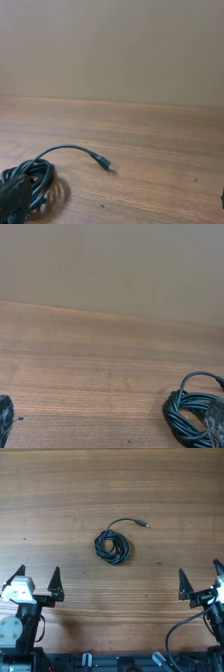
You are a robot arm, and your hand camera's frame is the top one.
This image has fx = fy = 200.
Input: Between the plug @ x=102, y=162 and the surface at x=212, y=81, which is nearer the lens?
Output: the plug @ x=102, y=162
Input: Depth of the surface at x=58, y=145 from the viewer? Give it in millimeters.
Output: 462 mm
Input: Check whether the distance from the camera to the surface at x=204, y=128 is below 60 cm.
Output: yes
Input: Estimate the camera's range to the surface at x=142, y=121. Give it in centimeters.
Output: 54.2 cm
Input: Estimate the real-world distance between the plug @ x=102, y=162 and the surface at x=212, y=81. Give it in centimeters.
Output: 38.8 cm
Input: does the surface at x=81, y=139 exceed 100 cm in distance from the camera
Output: no
